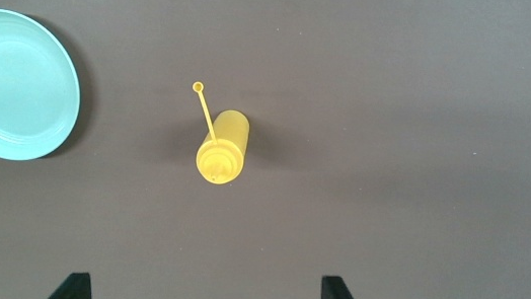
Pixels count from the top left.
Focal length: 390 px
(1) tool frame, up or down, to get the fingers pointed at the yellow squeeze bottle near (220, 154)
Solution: Up.
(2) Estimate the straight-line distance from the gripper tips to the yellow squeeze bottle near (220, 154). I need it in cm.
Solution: About 22.0cm.
